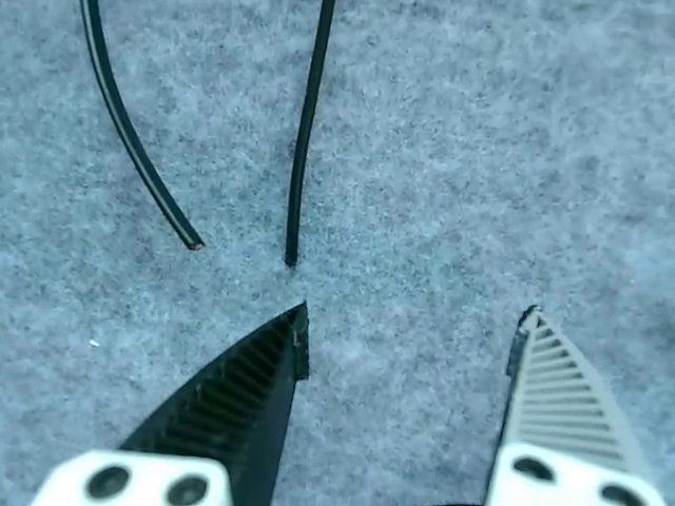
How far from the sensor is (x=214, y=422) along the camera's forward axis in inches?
3.50

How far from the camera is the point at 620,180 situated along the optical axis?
0.412 ft

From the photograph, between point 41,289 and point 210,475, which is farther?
point 41,289

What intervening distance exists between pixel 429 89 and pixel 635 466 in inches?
3.81

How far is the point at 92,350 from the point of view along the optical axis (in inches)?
5.63

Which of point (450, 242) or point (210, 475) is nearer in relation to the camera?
point (210, 475)

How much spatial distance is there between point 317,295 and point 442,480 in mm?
64

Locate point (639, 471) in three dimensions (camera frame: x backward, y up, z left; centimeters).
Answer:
(-7.5, -3.5, -4.8)

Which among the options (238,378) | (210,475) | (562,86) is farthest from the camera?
(562,86)

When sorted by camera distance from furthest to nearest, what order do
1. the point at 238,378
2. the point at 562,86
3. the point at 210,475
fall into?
1. the point at 562,86
2. the point at 238,378
3. the point at 210,475

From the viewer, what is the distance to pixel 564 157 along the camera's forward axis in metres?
0.13

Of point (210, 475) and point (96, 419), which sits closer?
point (210, 475)

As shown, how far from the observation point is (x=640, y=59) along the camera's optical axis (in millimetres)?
123

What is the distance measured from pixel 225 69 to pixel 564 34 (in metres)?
0.09

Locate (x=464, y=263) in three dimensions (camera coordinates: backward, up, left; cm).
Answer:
(-13.1, -0.3, -3.5)

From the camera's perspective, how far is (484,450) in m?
0.14

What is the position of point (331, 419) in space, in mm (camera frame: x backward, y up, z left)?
(-138, -48, 1)

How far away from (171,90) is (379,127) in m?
0.06

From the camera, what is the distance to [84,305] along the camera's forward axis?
0.14 meters

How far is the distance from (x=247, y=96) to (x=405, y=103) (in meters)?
0.04

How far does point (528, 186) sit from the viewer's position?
12.8cm

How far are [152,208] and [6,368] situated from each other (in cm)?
6.9

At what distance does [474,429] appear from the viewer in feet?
0.44
